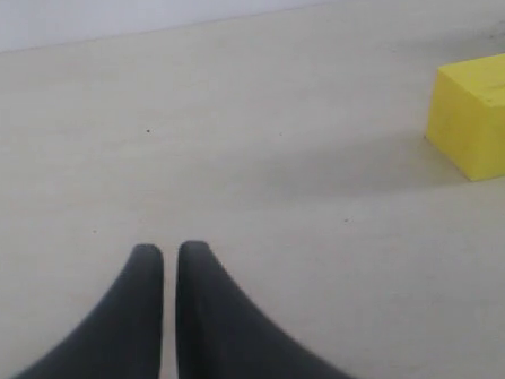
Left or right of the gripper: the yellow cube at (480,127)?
right

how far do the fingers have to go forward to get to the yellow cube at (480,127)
247 millimeters

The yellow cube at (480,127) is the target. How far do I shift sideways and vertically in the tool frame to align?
right 199 millimeters, down 38 millimeters

